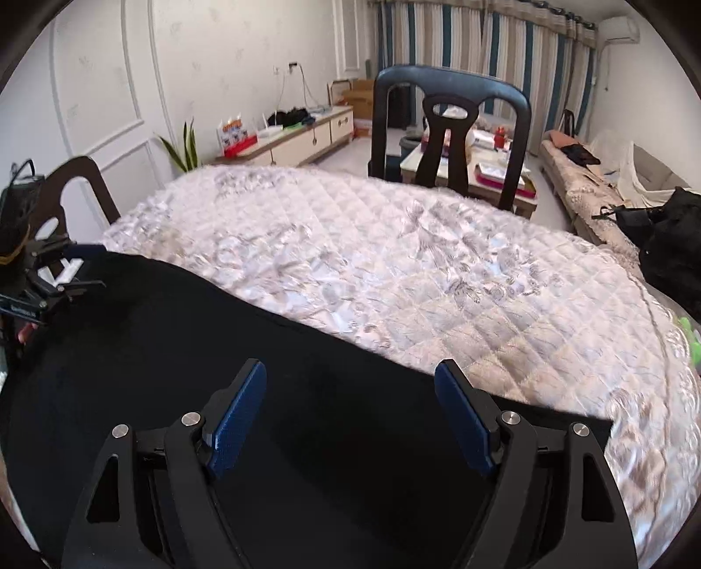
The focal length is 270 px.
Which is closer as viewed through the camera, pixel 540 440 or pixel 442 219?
pixel 540 440

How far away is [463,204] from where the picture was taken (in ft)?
0.980

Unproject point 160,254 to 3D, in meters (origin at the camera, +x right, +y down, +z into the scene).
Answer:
(-0.228, -0.048, 0.267)

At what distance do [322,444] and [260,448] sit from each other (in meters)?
0.037

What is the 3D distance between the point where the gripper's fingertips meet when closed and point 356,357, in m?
0.038

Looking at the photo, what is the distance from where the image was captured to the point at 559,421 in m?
0.120

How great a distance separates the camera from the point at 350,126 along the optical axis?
8.028 ft

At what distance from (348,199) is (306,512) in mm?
309

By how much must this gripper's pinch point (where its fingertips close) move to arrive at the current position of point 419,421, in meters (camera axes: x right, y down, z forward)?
(0.039, 0.037, 0.011)

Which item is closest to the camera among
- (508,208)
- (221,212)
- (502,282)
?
(502,282)

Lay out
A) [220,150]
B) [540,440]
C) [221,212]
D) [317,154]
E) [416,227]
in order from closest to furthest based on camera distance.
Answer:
1. [540,440]
2. [416,227]
3. [221,212]
4. [220,150]
5. [317,154]

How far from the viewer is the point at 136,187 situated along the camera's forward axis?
1083 mm

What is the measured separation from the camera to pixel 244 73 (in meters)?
1.379

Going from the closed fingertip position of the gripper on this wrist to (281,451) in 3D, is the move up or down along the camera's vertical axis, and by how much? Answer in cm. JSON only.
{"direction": "down", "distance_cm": 5.3}

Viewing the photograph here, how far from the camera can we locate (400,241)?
253 mm

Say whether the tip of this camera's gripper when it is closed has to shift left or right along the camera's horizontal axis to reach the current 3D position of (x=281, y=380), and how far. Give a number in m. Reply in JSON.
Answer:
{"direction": "left", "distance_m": 0.042}

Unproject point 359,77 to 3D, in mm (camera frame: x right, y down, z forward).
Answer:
(131, -2919, 2785)

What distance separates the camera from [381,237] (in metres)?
0.258

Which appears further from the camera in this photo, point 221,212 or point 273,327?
point 221,212

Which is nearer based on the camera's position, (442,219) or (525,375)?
(525,375)

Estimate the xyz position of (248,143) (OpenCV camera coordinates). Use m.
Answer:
(-0.666, -0.992, 1.493)

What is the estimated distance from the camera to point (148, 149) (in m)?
1.053

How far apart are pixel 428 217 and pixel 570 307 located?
0.578ft

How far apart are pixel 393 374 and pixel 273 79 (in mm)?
2452

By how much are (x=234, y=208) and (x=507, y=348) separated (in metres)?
0.338

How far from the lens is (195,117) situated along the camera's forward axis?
123.6 centimetres

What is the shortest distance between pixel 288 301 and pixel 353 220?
0.121m
